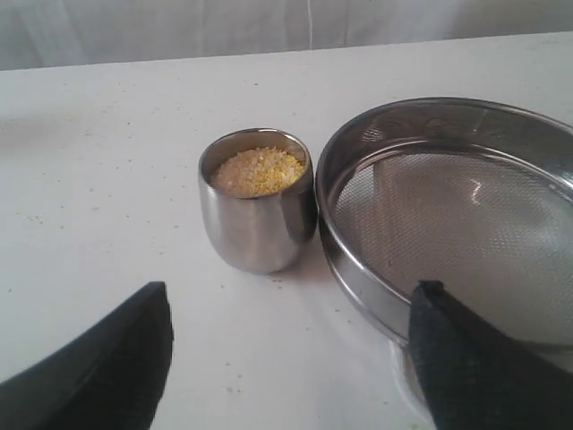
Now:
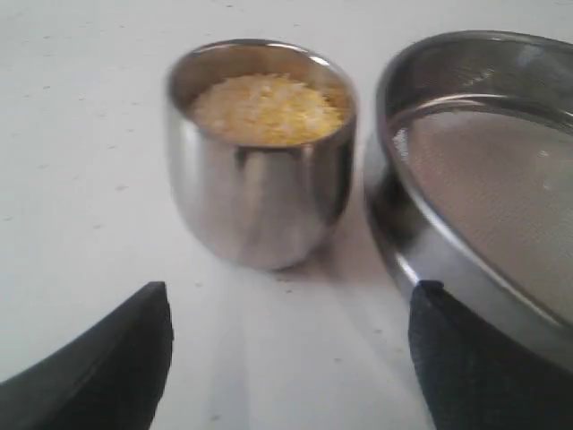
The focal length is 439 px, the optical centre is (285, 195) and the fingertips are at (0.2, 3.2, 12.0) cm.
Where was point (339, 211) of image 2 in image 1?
[311, 233]
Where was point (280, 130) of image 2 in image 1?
[266, 184]
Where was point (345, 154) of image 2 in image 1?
[305, 197]
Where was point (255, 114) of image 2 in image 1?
[252, 175]
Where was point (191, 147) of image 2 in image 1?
[212, 199]
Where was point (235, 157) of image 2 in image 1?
[236, 204]
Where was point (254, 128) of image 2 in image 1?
[251, 184]
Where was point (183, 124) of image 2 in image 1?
[207, 186]
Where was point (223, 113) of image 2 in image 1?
[233, 176]
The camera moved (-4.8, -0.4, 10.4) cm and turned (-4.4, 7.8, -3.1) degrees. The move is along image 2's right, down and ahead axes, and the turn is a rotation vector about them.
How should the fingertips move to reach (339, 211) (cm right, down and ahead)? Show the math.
Same point in image 1: (311, 233)
Lens distortion: small
Corrected for the turn = (311, 233) rotated by (4.4, -7.8, 3.1) degrees = (250, 199)
Disparity in x = 250 - 339 = -89 px
Pixels from centre = 250 - 285 = -35 px
Depth = (focal length × move right - pixels from centre × move ahead) / disparity = (439 × (-4.8) - (-35) × 10.4) / (-89) = (-2107.2 - (-364)) / (-89) = -1743.2 / (-89) = 19.6 cm
Right of the camera = (x - centre x) × depth / focal length = (339 - 285) × 19.6 / 439 = 2.4 cm
Down from the camera = (y - centre y) × depth / focal length = (211 - 195) × 19.6 / 439 = 0.7 cm
Offset = (right, down, depth) - fingertips = (2.4, 0.7, 19.6) - (0.2, 3.2, 12.0) = (2.2, -2.5, 7.6) cm
If I closed now, would that point be between the fingertips? no
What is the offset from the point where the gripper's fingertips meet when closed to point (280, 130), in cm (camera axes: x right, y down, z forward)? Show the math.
Same point in image 1: (266, 184)
Lens distortion: small
Corrected for the turn = (266, 184) rotated by (4.4, -7.8, 3.1) degrees = (207, 147)
Disparity in x = 207 - 280 = -73 px
Pixels from centre = 207 - 285 = -78 px
Depth = (focal length × move right - pixels from centre × move ahead) / disparity = (439 × (-4.8) - (-78) × 10.4) / (-73) = (-2107.2 - (-811.2)) / (-73) = -1296 / (-73) = 17.8 cm
Right of the camera = (x - centre x) × depth / focal length = (280 - 285) × 17.8 / 439 = -0.2 cm
Down from the camera = (y - centre y) × depth / focal length = (130 - 195) × 17.8 / 439 = -2.6 cm
Offset = (right, down, depth) - fingertips = (-0.2, -2.6, 17.8) - (0.2, 3.2, 12.0) = (-0.4, -5.8, 5.8) cm
If I closed now, would that point be between the fingertips? no
